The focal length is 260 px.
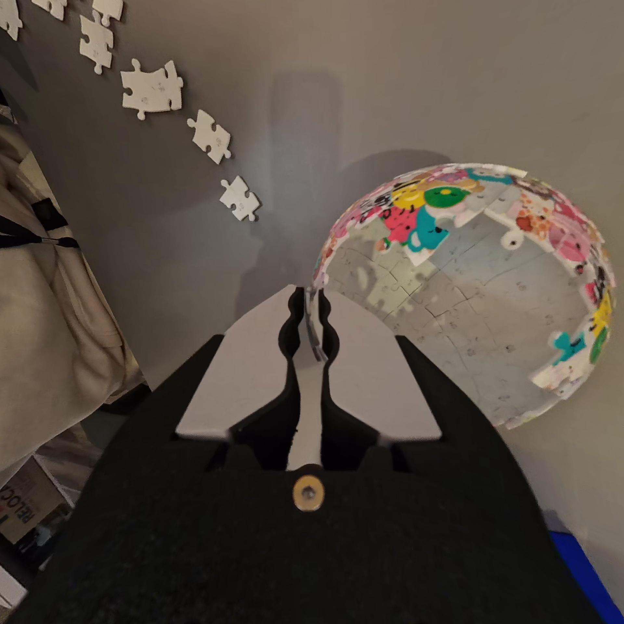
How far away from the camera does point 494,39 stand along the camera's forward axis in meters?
0.14

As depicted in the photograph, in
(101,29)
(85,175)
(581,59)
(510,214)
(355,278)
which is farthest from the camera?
(85,175)

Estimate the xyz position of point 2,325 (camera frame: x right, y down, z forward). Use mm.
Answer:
(-318, 14, 269)

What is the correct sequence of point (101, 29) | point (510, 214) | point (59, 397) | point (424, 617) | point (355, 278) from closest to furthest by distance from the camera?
point (424, 617) → point (510, 214) → point (355, 278) → point (101, 29) → point (59, 397)

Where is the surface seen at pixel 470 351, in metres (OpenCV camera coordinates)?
(0.059, 0.015, 0.097)

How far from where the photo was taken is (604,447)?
20.9cm

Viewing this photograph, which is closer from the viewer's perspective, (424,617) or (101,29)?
(424,617)

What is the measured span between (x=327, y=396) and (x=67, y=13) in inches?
14.02

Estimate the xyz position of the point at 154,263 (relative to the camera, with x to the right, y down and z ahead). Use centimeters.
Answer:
(-17.1, -5.2, 28.4)

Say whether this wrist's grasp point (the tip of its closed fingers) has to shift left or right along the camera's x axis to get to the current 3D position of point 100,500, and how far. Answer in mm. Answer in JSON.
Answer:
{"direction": "left", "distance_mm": 41}

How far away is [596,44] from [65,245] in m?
0.49

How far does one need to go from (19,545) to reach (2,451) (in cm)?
418.5

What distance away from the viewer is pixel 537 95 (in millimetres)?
146

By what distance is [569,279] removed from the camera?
8.0 cm

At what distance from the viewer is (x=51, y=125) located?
256 millimetres

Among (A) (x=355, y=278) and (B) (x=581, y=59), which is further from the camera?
(B) (x=581, y=59)

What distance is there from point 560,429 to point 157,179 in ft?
1.35

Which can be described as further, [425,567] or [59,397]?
[59,397]

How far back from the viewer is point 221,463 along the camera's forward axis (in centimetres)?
6.0

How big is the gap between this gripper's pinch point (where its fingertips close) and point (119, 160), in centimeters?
24.7

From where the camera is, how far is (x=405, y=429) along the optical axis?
64mm

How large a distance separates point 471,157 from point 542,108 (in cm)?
3.8

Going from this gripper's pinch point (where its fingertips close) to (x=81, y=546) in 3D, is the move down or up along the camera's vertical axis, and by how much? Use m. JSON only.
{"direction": "down", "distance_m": 0.051}

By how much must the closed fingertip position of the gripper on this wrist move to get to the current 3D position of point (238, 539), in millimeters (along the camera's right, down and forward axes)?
(-12, 48, -100)

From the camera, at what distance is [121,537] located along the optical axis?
4.3 centimetres

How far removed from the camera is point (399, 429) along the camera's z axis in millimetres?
64

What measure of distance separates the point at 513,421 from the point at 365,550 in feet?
0.32
